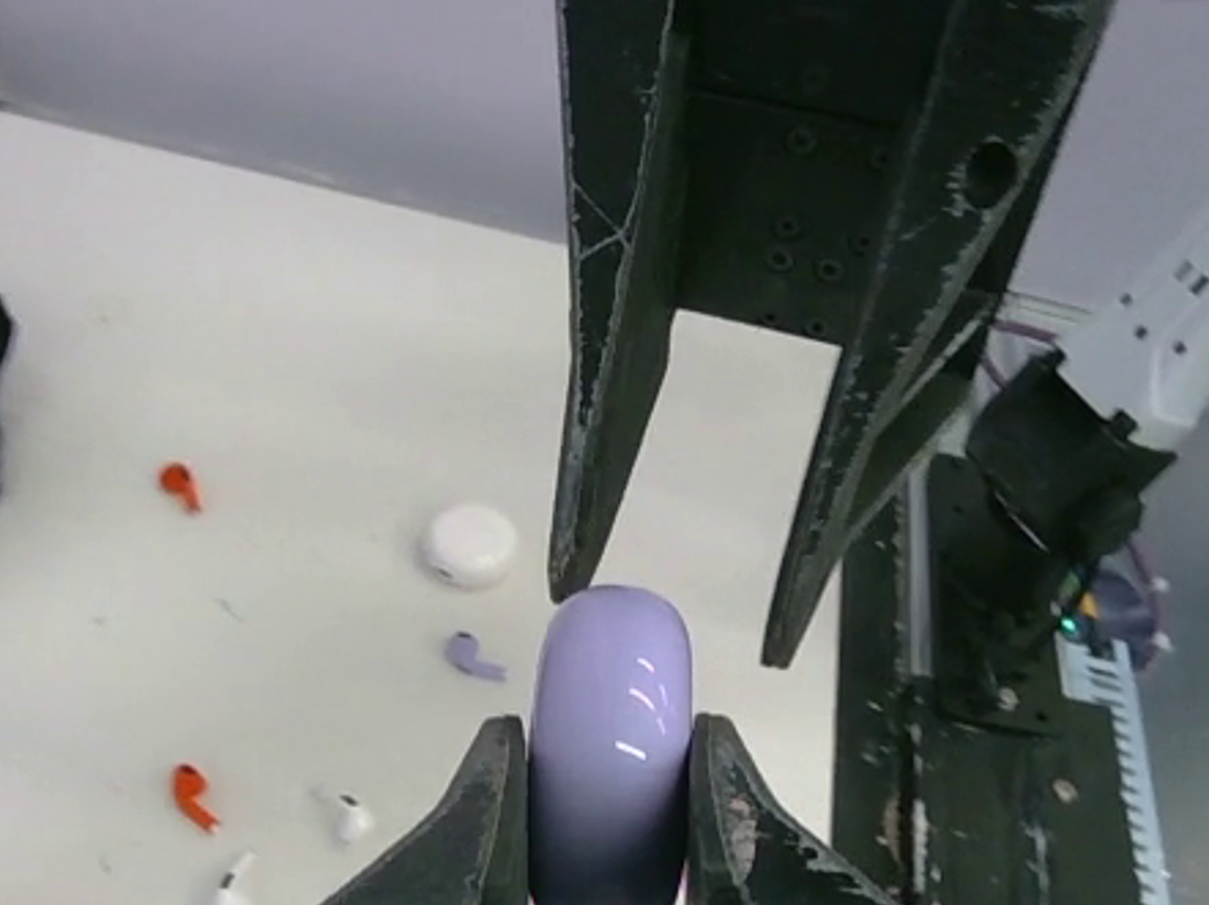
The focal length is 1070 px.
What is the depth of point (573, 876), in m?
0.125
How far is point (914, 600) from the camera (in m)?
0.608
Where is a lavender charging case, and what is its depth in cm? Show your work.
Pixel: (608, 734)
Edges: (529, 764), (684, 771)
Apparent size = √((684 − 529)² + (771 − 764)²) = 155 px
Actual size ≈ 1.8 cm
Distance = focal length × actual size / apparent size = 1070 × 1.8 / 155 = 12.4 cm
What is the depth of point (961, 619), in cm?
59.0
